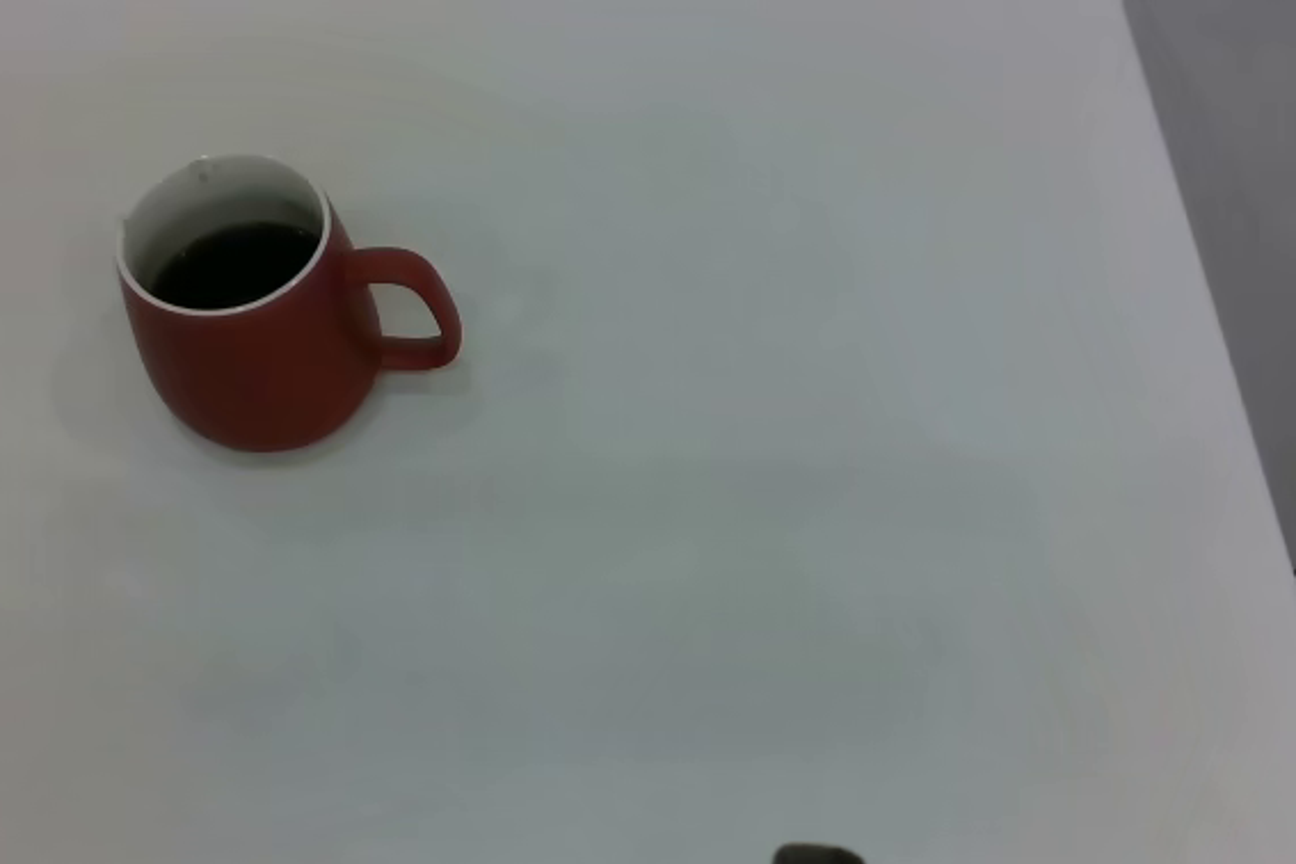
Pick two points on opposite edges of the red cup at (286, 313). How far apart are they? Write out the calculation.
Physical size ≈ 11.5 cm
Edge pixels: (195, 160), (348, 417)
Apparent size = √((348 − 195)² + (417 − 160)²) = 299 px
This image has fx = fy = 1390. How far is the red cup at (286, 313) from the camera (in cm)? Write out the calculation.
Depth = focal length × physical size / apparent size = 1390 × 11.5 / 299 = 53.5 cm
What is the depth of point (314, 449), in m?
0.57
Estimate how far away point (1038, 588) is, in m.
0.54
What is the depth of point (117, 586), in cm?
54.1
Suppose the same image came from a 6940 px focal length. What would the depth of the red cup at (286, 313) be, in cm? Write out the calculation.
Depth = focal length × physical size / apparent size = 6940 × 11.5 / 299 = 266.9 cm
